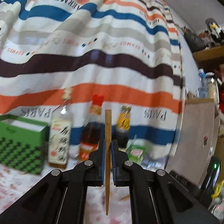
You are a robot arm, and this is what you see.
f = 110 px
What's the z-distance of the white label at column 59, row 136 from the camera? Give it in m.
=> approx. 0.272m
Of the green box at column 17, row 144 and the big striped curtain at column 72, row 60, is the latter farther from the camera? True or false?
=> true
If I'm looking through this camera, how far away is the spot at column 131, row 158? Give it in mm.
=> approx. 389mm
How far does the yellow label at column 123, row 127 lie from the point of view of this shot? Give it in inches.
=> approx. 13.8in
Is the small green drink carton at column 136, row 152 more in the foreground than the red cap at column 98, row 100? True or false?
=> false
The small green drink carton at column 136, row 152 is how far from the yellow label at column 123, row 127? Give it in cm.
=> approx. 12.8cm
